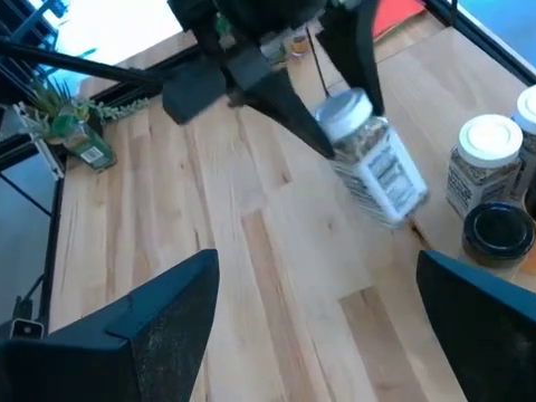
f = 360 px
To bring the small jar near (484, 166) to the silver-lidded spice jar near (372, 163), should the robot move it toward the left or the right side of the image? Return JSON. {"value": "left"}
Will the fingertips stop short of the silver-lidded spice jar near (372, 163) if the gripper is pushed forward 9 cm? Return JSON. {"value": true}
After the gripper moves 8 cm in its pointing direction, are the fingertips beyond the point level with the small jar near (484, 166)? Return JSON. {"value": false}
